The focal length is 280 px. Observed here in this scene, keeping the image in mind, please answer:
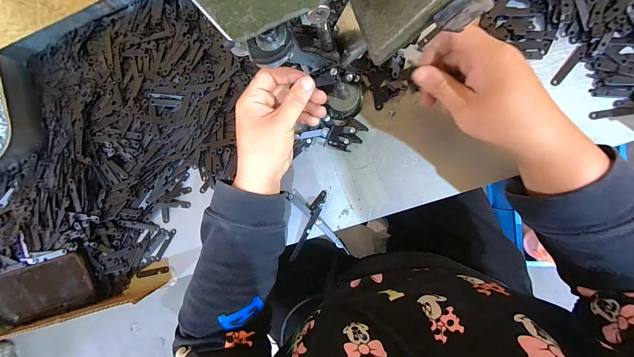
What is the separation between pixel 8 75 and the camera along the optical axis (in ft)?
1.243

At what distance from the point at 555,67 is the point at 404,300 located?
0.307 meters

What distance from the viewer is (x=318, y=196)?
0.345 metres

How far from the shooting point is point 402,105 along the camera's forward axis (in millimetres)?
329

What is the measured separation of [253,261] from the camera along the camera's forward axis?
29.9 cm

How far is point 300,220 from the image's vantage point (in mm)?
349

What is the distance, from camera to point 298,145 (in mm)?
348

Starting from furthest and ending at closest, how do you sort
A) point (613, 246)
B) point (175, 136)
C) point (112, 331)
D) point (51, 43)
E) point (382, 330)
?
point (112, 331) > point (51, 43) > point (175, 136) > point (382, 330) > point (613, 246)

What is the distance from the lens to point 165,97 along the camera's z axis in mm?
374

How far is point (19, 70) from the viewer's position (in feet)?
1.303

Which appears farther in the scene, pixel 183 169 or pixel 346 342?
pixel 183 169

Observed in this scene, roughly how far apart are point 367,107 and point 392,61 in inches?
2.28

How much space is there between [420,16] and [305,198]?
23.9 cm

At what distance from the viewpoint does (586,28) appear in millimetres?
291

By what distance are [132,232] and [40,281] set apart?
0.154m

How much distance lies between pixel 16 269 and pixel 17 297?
4.9cm

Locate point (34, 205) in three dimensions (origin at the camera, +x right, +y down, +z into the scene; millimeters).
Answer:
(-401, 39, 391)

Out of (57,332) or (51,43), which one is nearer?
(51,43)

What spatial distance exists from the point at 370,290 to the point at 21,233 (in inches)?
19.66

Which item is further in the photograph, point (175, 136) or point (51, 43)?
point (51, 43)

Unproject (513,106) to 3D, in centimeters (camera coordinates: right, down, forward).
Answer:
(14.7, -5.4, 20.7)

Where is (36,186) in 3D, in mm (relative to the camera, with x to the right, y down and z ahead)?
(-399, 11, 392)

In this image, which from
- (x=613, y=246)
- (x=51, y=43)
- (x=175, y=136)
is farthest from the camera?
(x=51, y=43)
